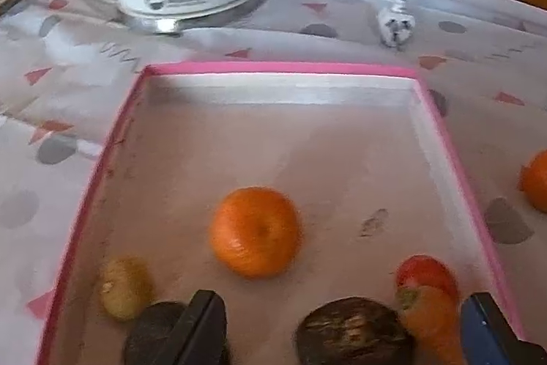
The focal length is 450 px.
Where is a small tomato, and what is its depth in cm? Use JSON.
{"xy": [424, 276], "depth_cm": 18.5}
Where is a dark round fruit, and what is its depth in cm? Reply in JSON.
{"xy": [354, 355], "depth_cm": 15.6}
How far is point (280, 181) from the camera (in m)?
0.249
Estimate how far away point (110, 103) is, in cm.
28.5
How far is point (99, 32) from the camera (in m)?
0.353
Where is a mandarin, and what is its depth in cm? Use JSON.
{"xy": [255, 232], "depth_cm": 18.5}
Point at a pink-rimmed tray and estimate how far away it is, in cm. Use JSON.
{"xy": [174, 180], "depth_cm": 24.0}
